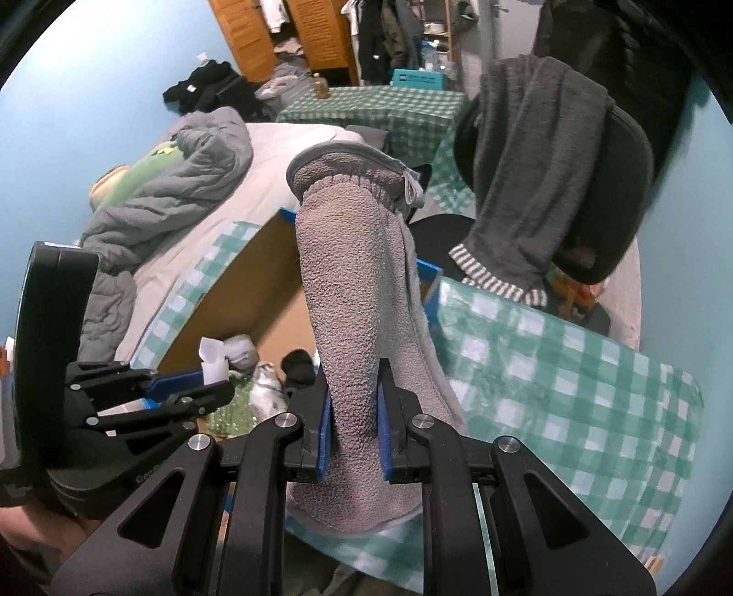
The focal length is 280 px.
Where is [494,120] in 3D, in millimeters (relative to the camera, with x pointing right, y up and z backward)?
(277, 350, -432)

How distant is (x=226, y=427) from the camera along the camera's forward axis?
31.5 cm

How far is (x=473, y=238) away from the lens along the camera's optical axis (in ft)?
2.050

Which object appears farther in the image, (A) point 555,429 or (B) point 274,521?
(A) point 555,429

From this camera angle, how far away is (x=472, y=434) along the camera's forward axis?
269 millimetres

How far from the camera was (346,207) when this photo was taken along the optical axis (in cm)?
11.6

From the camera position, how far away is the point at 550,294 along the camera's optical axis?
0.521 metres

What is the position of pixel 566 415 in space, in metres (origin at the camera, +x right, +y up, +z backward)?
(0.254, -0.142, -0.246)

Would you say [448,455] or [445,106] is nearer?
[448,455]

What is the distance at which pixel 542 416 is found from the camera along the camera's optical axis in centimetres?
25.5

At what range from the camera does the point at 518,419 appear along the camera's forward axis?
262mm

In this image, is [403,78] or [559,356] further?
[403,78]

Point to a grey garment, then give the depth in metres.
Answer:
(541, 156), 0.400 metres

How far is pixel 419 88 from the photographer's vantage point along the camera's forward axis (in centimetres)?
134.6

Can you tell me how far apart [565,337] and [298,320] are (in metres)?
0.363

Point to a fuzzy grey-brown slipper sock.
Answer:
(348, 294)

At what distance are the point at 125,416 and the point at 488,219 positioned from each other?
0.688m

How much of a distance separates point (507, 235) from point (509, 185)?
0.117m

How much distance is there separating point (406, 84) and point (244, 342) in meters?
1.932

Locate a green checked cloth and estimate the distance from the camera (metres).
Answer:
(573, 381), 0.262 metres
